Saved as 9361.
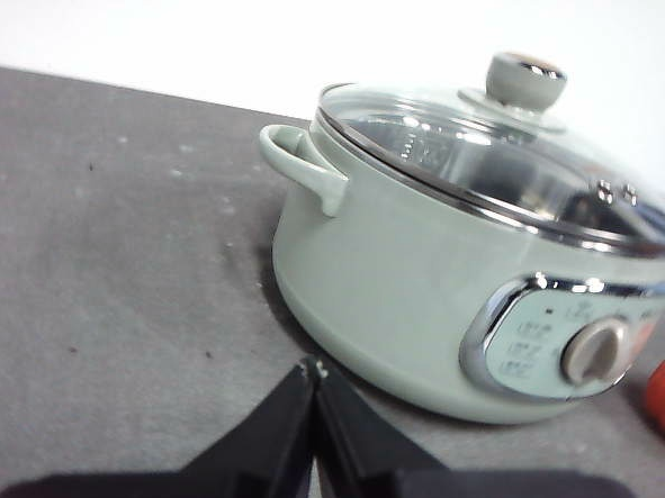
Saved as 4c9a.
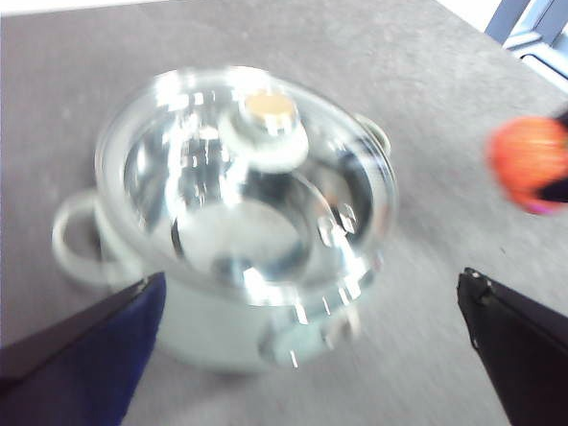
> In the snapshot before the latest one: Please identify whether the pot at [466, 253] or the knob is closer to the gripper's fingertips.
The pot
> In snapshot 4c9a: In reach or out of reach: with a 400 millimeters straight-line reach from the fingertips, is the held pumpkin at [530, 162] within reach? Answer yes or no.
Yes
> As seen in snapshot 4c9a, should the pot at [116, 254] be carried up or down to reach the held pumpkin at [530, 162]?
Up
